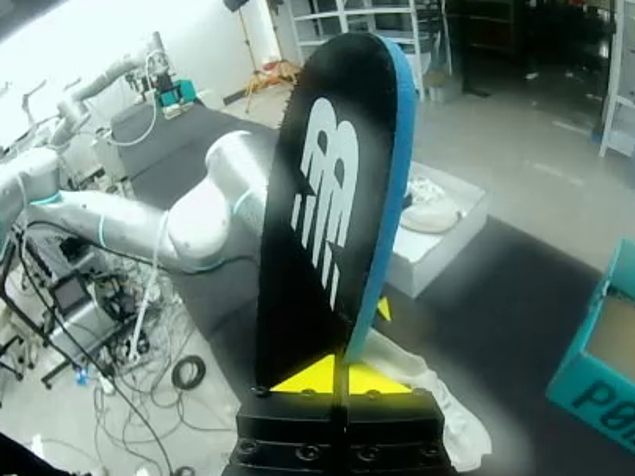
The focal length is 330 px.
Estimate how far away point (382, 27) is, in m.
3.888
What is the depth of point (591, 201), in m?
1.889
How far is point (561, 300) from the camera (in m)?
0.565
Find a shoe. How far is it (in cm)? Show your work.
Position in the image: (431, 216)
Endpoints: (426, 233), (437, 184)
Size in the image = √((437 - 426)² + (233 - 184)²) = 50 px
True size ≈ 12.0 cm
Depth = focal length · true size / size in the image = 330 · 12.0 / 50 = 79.2 cm
